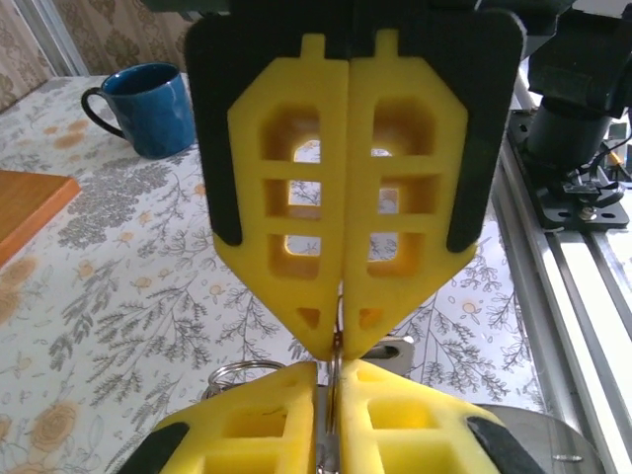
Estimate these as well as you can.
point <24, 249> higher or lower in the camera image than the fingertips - Higher
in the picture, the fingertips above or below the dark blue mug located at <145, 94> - Below
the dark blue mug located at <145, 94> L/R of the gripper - Left
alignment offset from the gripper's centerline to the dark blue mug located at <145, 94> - Left: 0.187 metres, up: 0.032 metres
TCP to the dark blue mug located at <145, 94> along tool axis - 0.360 metres
